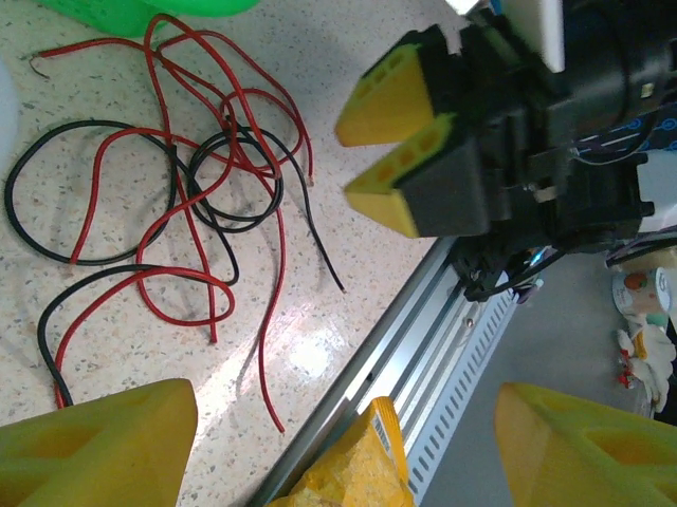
Are my fingertips within 6.6 in of the yellow snack bag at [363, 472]? Reply YES or NO.
Answer:
NO
To center the green basket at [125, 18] on the gripper's axis, what sideways and vertical motion is required? Answer in inches. No need to be exact. Number only. Use signs: + is right and up.
Answer:
[-5, 3]
So how far away from us is the green basket in this picture? Answer in inches. No need to be exact. Number only.
Answer:
9
